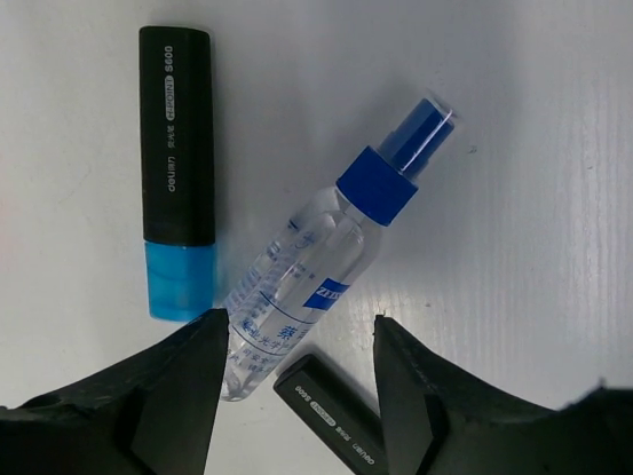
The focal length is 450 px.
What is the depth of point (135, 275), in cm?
18.9
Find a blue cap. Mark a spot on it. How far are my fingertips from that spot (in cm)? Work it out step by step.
Where the fingertips would meet: pixel (297, 325), depth ≈ 14.9 cm
Blue cap: pixel (180, 270), depth ≈ 16.8 cm
Ahead = object depth - fingertip depth = 16.8 - 14.9 = 1.9 cm
Right of the fingertips ≈ -4.4 cm
Down from the fingertips ≈ -1.8 cm
Distance = √(ahead² + right² + down²) = √(1.9² + (-4.4)² + (-1.8)²) = 5.1 cm
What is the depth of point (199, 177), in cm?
15.9
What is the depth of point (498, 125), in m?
0.149
